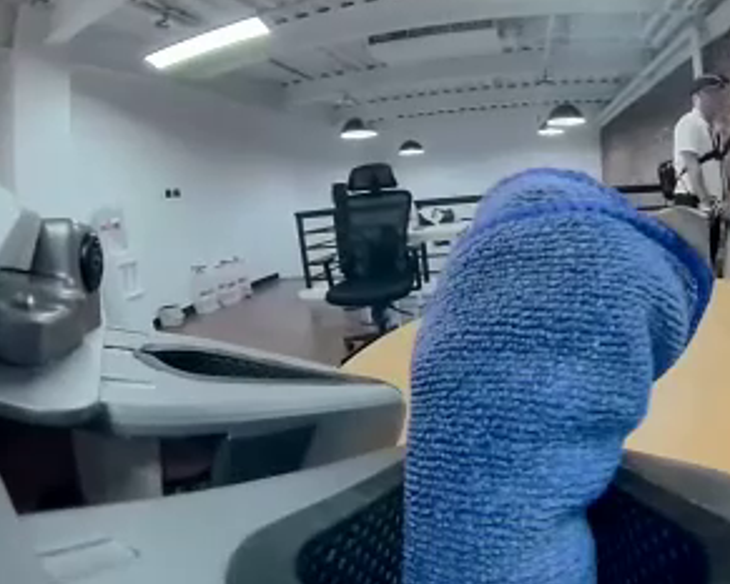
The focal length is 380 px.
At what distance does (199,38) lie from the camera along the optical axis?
8.875 ft

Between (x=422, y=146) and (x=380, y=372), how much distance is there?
18.374 feet

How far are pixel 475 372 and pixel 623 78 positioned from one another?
6296 mm

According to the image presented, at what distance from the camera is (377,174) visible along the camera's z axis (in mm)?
2602

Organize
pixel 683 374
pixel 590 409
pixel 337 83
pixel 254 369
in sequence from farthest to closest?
pixel 337 83
pixel 683 374
pixel 254 369
pixel 590 409

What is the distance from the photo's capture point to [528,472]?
5.9cm

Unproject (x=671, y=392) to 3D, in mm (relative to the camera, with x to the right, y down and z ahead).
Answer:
(344, 130, 341)

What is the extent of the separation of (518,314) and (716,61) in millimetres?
4063

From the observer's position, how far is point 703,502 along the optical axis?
51 mm

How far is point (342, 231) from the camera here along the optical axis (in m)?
2.664

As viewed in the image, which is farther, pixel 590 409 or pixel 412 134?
pixel 412 134

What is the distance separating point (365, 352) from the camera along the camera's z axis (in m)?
0.696

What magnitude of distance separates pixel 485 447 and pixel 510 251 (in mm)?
35

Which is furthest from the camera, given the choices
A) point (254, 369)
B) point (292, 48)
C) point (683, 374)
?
point (292, 48)

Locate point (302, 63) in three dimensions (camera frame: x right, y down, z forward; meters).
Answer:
(-1.032, -3.058, 4.948)

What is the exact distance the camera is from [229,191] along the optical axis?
5.234 meters

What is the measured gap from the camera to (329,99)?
18.446ft

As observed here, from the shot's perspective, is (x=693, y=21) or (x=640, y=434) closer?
(x=640, y=434)

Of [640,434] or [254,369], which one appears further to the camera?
[640,434]

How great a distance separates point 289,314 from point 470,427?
4.220 metres

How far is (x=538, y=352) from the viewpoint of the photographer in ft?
0.192

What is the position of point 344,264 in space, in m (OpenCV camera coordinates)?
(-0.139, -0.187, 2.691)

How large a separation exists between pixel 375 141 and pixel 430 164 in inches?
38.76
